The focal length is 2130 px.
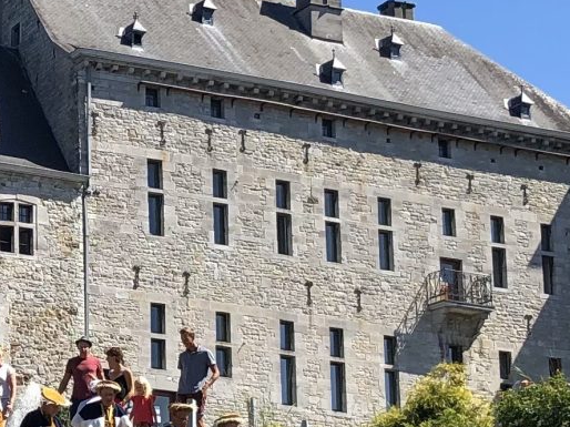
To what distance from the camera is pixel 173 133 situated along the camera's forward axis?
1765 inches

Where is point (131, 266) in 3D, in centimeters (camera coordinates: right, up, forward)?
(-315, -109, 4357)

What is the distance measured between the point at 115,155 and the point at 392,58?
31.2 feet

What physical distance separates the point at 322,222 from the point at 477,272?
13.4 ft

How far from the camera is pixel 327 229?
4648 cm

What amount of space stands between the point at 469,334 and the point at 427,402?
49.3ft

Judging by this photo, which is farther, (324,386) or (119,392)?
(324,386)

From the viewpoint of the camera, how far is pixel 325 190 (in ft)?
153

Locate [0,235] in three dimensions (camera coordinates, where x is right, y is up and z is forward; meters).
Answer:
(-5.67, -0.44, 42.36)

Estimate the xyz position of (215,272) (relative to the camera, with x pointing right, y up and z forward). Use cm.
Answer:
(-145, -123, 4458)

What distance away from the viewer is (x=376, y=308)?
1829 inches

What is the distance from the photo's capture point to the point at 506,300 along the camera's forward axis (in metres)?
48.3

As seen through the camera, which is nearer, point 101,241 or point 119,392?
point 119,392

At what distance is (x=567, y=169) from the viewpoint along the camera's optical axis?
5047cm

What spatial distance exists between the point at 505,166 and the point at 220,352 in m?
9.36

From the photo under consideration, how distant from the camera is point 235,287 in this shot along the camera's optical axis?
44.7 metres

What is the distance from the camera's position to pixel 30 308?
138 ft

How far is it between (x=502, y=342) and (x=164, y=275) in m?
8.49

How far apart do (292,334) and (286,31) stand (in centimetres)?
833

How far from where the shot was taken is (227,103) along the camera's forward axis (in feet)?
150
